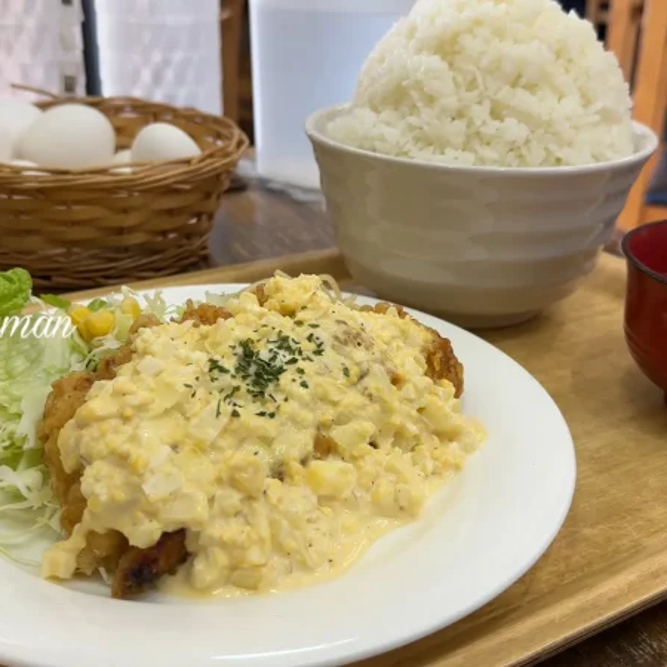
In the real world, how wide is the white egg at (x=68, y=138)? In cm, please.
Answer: approx. 3.8 centimetres
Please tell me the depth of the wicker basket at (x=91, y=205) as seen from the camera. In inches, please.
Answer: approx. 24.1 inches
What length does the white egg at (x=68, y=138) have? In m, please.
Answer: approx. 0.058 metres
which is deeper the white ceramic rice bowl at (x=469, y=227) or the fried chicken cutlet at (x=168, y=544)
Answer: the white ceramic rice bowl
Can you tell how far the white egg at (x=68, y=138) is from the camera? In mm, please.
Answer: approx. 664 millimetres
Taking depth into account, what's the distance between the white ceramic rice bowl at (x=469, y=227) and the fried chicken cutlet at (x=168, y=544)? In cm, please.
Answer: approx. 23.4 centimetres
